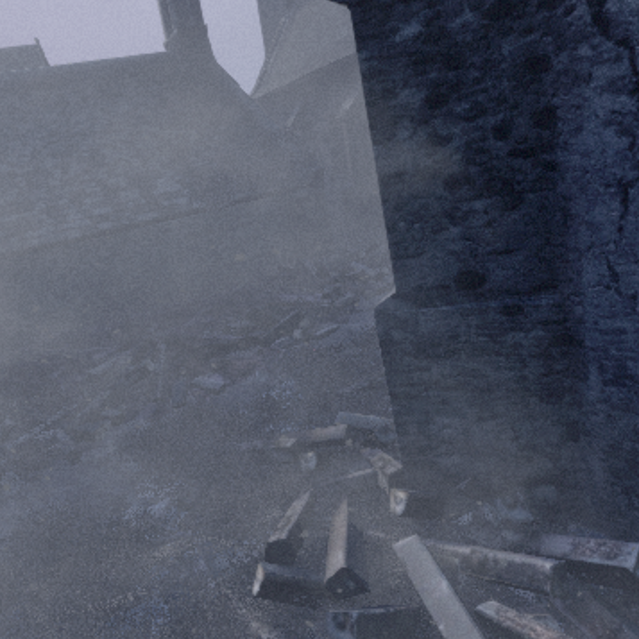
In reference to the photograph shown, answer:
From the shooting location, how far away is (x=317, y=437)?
6.80m

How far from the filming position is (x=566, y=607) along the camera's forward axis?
4404mm

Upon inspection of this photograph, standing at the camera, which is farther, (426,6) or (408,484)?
(408,484)

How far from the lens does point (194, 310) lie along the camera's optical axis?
14.2m

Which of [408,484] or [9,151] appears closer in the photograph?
[408,484]

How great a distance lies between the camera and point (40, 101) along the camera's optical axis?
1893 cm

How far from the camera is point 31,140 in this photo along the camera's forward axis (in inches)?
690

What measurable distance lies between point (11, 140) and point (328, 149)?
13.5 metres

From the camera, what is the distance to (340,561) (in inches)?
173

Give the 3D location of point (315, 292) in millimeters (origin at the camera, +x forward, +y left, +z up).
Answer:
(15593, 207, 747)

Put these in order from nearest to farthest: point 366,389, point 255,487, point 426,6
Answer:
1. point 426,6
2. point 255,487
3. point 366,389

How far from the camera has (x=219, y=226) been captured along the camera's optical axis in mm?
18193

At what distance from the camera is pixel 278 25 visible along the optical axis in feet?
100.0

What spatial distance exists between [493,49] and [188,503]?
5123mm

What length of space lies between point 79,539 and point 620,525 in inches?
187

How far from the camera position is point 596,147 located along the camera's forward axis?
4.00 m

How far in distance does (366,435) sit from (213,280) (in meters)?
12.5

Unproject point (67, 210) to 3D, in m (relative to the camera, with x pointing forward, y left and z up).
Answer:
(16.14, 7.65, 3.31)

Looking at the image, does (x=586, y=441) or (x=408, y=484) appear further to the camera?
(x=408, y=484)

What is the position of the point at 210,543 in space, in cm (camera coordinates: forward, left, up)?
(570, 112, -222)

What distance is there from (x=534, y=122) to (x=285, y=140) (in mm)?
16943

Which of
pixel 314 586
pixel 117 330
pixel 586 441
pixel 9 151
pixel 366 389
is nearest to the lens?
pixel 314 586

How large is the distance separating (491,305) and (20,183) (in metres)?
16.2
